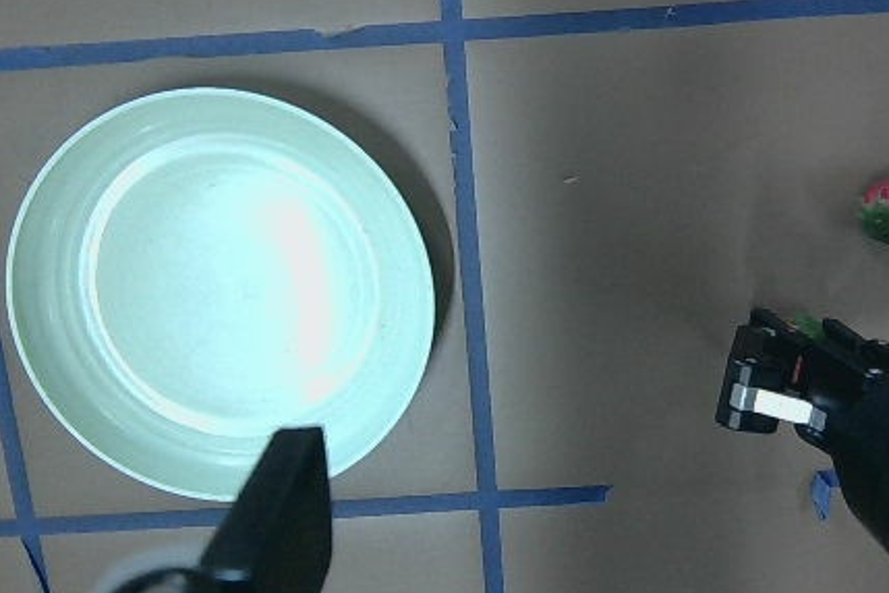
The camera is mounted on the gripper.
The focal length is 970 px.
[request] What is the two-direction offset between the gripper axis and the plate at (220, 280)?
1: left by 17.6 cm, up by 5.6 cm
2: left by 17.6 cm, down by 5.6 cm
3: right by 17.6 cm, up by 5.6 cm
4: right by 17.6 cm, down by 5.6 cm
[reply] 2
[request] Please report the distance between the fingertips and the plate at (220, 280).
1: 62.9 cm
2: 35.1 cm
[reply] 2
